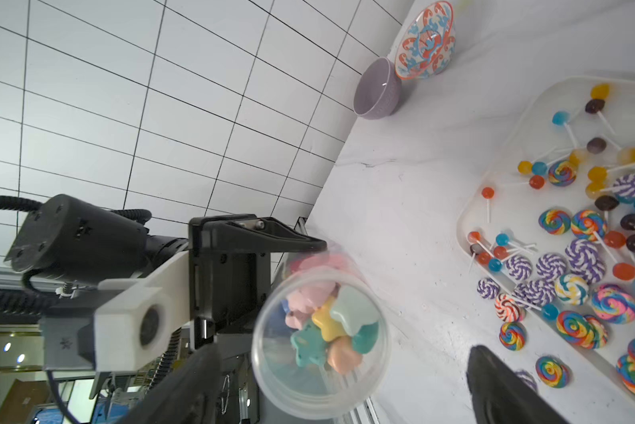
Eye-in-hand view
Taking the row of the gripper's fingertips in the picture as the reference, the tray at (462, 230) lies above it.
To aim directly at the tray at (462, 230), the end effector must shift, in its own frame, down.
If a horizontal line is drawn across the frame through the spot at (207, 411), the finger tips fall above it.
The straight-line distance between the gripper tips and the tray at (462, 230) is 32.4 cm.
